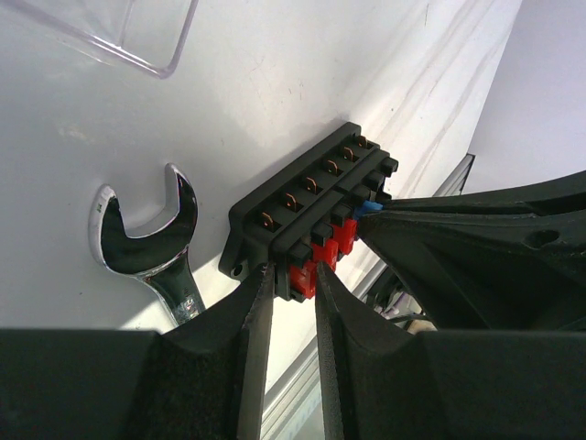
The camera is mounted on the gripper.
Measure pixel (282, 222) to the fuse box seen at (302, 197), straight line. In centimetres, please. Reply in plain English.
~1.8 centimeters
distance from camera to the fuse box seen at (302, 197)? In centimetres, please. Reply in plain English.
Estimated at 15.8 centimeters.
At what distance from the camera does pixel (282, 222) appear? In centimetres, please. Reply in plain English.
Maybe 14.6 centimeters.
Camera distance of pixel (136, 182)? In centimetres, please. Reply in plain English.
Roughly 10.4 centimeters.
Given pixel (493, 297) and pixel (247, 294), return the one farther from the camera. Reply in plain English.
I'd go with pixel (493, 297).
